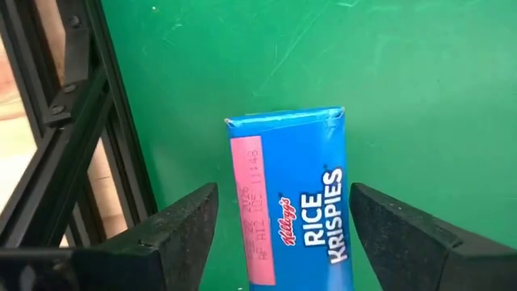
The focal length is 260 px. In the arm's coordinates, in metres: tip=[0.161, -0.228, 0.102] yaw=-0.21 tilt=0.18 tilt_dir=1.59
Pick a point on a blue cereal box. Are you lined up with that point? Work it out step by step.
Blue cereal box: pixel (286, 142)
Spot straight below the gripper: (284, 193)
Error right in the picture ≈ -0.001 m
Error up in the picture ≈ 0.024 m
Picture right, in the arm's axes = (cos(yaw), sin(yaw)) = (cos(-0.21), sin(-0.21)) = (0.978, -0.208)
Picture up, in the arm's axes = (-sin(yaw), cos(yaw)) = (0.208, 0.978)
Move = error right × picture right + error up × picture up = -0.001 × (0.978, -0.208) + 0.024 × (0.208, 0.978) = (0.004, 0.024) m
Target = tip + move = (0.161, -0.228) + (0.004, 0.024) = (0.165, -0.204) m
Distance to move = √(0.004² + 0.024²) = 0.024 m
Lined up (within 0.02 m)? 0.024 ≥ 0.02, so no
